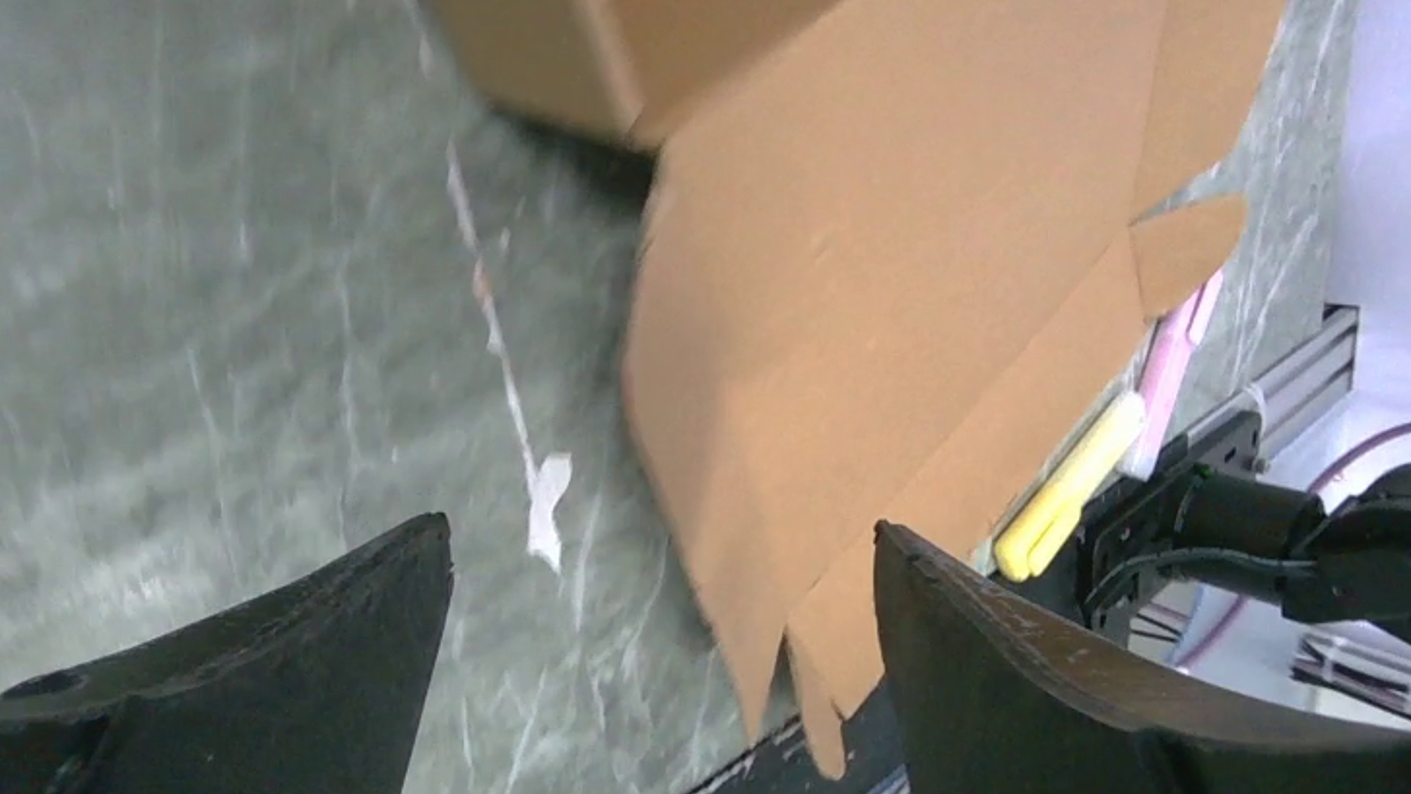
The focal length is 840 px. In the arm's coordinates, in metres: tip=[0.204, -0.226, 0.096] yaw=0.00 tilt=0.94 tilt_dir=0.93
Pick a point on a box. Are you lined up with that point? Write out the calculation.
Box: at (911, 272)
Where the gripper would land, going straight down: (463, 457)
Gap right in the image ≈ 0.129 m
Gap up in the image ≈ 0.047 m
Image right, in the arm's axes = (cos(yaw), sin(yaw)) = (cos(0.00), sin(0.00)) = (1.000, 0.000)
Image up, in the arm's axes = (-sin(yaw), cos(yaw)) = (0.000, 1.000)
Move = gap right × image right + gap up × image up = 0.129 × (1.000, 0.000) + 0.047 × (0.000, 1.000) = (0.129, 0.047) m
New position = tip + move = (0.204, -0.226) + (0.129, 0.047) = (0.333, -0.179) m
Length of the move = √(0.129² + 0.047²) = 0.137 m
Lined up (within 0.02 m)? 0.137 ≥ 0.02, so no
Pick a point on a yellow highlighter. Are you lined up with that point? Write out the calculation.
Yellow highlighter: at (1031, 540)
Where the gripper would land, going straight down: (463, 457)
Gap right in the image ≈ 0.254 m
Gap up in the image ≈ -0.068 m
Image right, in the arm's axes = (cos(yaw), sin(yaw)) = (cos(0.00), sin(0.00)) = (1.000, 0.000)
Image up, in the arm's axes = (-sin(yaw), cos(yaw)) = (0.000, 1.000)
Move = gap right × image right + gap up × image up = 0.254 × (1.000, 0.000) + (-0.068) × (0.000, 1.000) = (0.254, -0.068) m
New position = tip + move = (0.204, -0.226) + (0.254, -0.068) = (0.458, -0.294) m
Length of the move = √(0.254² + (-0.068)²) = 0.263 m
Lined up (within 0.02 m)? 0.263 ≥ 0.02, so no
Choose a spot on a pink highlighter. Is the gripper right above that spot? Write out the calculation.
Pink highlighter: at (1179, 334)
Where the gripper would land, going straight down: (463, 457)
Gap right in the image ≈ 0.374 m
Gap up in the image ≈ 0.019 m
Image right, in the arm's axes = (cos(yaw), sin(yaw)) = (cos(0.00), sin(0.00)) = (1.000, 0.000)
Image up, in the arm's axes = (-sin(yaw), cos(yaw)) = (0.000, 1.000)
Move = gap right × image right + gap up × image up = 0.374 × (1.000, 0.000) + 0.019 × (0.000, 1.000) = (0.374, 0.019) m
New position = tip + move = (0.204, -0.226) + (0.374, 0.019) = (0.578, -0.207) m
Length of the move = √(0.374² + 0.019²) = 0.374 m
Lined up (within 0.02 m)? 0.374 ≥ 0.02, so no
